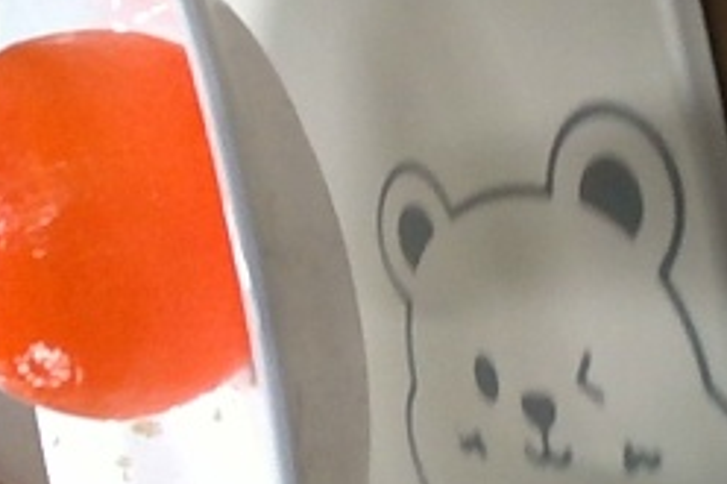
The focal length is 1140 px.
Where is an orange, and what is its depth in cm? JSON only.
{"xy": [92, 274], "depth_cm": 19.0}
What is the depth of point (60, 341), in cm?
19.5
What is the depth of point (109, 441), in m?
0.305
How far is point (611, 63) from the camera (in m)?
0.202
